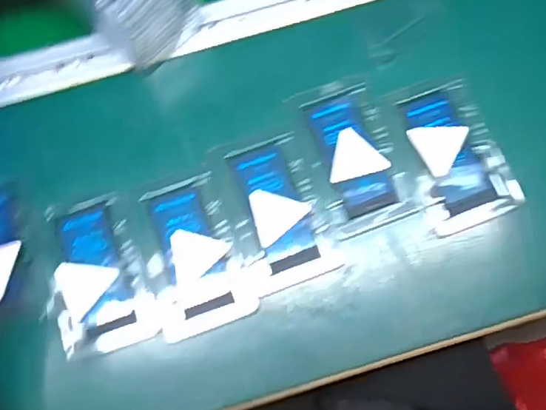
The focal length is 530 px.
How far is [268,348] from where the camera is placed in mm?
418

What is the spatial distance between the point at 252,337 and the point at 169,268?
0.086 meters

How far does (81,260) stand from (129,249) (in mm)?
39

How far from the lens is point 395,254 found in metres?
0.433

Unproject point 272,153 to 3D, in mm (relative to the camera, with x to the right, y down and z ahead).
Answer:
(0, -43, 441)

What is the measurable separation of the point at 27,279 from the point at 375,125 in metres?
0.308

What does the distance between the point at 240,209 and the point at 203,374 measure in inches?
5.21

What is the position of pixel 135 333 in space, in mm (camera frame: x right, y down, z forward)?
(-107, 100, 415)

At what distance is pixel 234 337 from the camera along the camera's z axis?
1.359 ft

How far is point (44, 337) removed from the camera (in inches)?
16.31

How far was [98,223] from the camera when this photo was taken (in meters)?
0.434

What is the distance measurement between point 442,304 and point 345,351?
0.281 feet

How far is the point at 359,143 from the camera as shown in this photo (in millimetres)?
443

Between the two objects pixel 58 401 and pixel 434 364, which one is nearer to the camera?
pixel 58 401

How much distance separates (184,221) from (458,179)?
226 mm

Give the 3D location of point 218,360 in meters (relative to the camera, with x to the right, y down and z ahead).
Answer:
(-0.042, 0.120, 0.415)

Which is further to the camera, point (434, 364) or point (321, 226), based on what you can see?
point (434, 364)

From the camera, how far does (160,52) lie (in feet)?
1.527

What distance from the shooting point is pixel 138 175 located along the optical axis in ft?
1.461

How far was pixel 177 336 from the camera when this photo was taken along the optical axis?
0.413 metres

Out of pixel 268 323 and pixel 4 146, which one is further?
pixel 4 146
